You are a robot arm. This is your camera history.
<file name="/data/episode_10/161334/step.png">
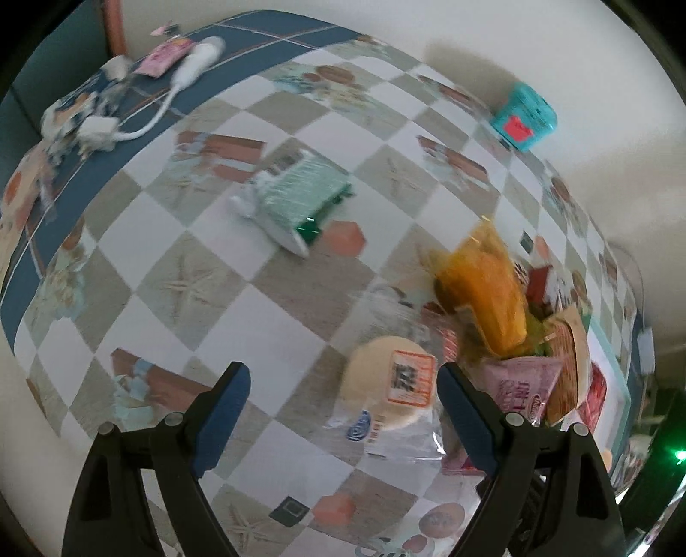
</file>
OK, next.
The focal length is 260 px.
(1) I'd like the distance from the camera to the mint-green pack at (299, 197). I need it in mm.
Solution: 161
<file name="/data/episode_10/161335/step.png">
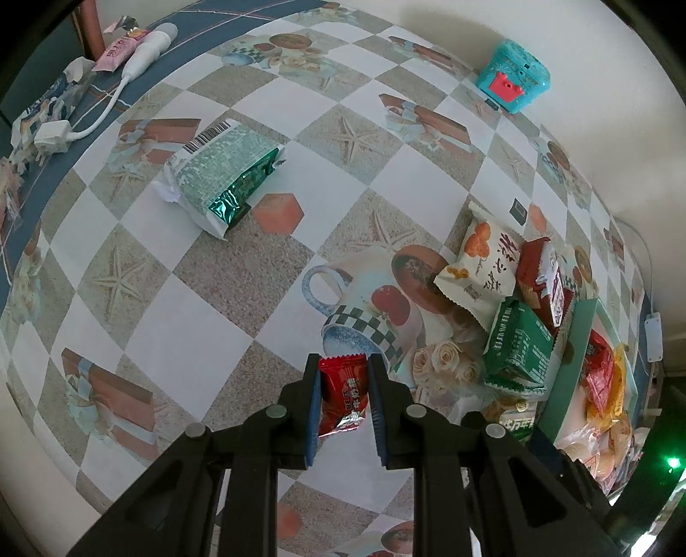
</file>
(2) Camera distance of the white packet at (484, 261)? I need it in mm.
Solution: 158
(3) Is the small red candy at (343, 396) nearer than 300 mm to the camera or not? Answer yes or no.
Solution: Yes
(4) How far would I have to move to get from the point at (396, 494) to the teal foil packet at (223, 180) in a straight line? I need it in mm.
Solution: 225
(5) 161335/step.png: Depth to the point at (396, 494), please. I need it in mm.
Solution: 140
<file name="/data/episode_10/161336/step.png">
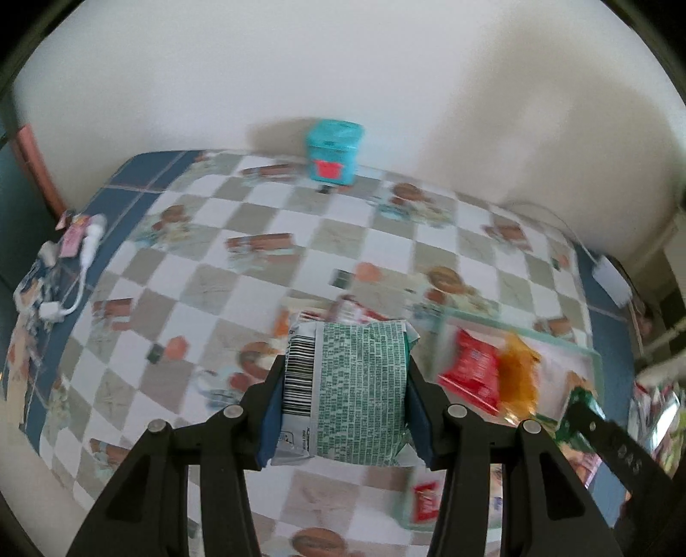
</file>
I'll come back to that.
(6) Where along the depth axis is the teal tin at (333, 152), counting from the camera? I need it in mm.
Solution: 346
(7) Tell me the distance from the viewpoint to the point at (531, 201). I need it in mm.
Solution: 387
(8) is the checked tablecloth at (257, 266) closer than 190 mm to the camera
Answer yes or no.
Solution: No
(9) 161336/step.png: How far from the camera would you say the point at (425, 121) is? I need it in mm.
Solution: 341
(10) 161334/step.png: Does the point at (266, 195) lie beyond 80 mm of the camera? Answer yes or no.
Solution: Yes
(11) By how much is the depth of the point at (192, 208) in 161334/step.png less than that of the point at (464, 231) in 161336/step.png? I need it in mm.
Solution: 205
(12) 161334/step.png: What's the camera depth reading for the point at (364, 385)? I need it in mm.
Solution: 138
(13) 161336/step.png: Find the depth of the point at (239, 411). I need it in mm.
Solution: 73
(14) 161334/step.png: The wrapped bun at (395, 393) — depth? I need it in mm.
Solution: 129
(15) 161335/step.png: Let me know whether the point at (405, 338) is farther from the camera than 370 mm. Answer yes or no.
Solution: No
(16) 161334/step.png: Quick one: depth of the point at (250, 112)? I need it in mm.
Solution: 204
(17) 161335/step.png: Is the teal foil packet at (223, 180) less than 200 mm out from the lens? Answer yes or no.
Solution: Yes
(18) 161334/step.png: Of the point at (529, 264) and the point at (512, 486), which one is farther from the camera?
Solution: point at (529, 264)
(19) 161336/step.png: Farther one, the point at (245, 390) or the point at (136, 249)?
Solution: point at (136, 249)
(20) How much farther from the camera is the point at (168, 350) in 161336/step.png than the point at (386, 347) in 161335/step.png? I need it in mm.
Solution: 98
